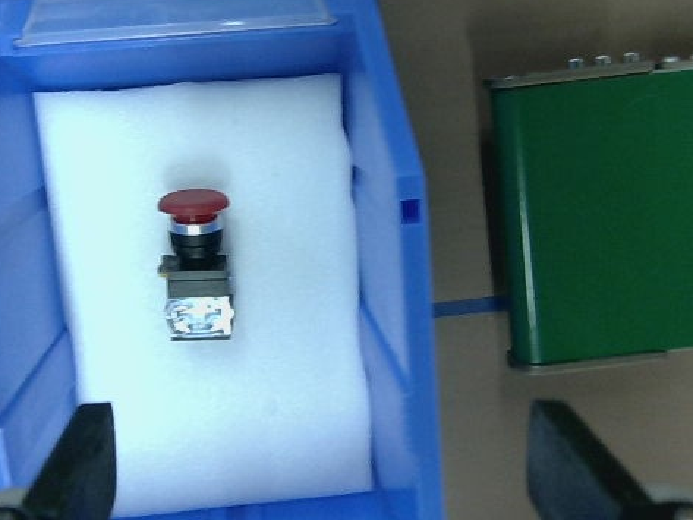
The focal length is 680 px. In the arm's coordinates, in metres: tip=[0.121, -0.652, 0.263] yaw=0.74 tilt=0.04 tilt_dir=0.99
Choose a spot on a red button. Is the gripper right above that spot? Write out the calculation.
Red button: at (194, 205)
Where the gripper would land: (285, 231)
Offset right in the image: about -0.048 m
Offset up in the image: about 0.021 m
Image right, in the arm's axes = (cos(yaw), sin(yaw)) = (cos(0.74), sin(0.74)) = (0.738, 0.674)
Image up, in the arm's axes = (-sin(yaw), cos(yaw)) = (-0.674, 0.738)
Move = offset right * image right + offset up * image up = -0.048 * (0.738, 0.674) + 0.021 * (-0.674, 0.738) = (-0.050, -0.017) m
Goal = tip + move = (0.121, -0.652) + (-0.050, -0.017) = (0.071, -0.669) m
Length of the move = sqrt((-0.050)^2 + (-0.017)^2) = 0.053 m
Lined up (within 0.02 m)? 0.053 >= 0.02, so no
